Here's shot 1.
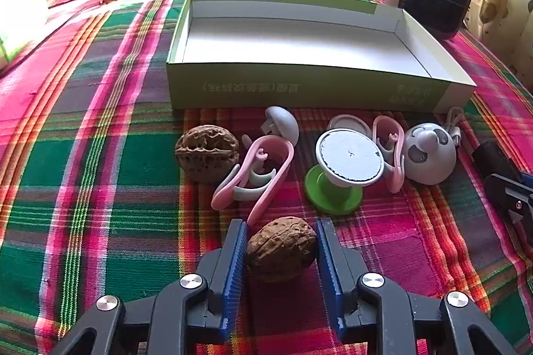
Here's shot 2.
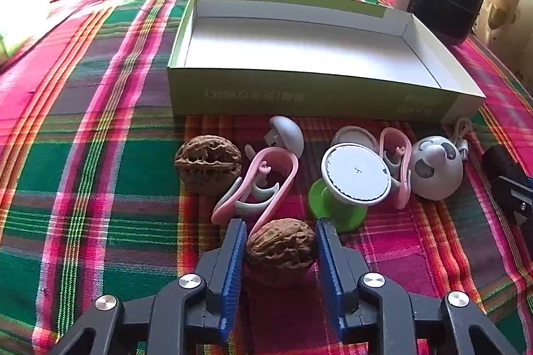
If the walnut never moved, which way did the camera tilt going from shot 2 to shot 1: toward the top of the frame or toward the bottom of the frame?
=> toward the top of the frame
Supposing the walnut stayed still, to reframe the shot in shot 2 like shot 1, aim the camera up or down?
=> up
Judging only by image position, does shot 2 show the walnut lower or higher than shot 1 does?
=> higher
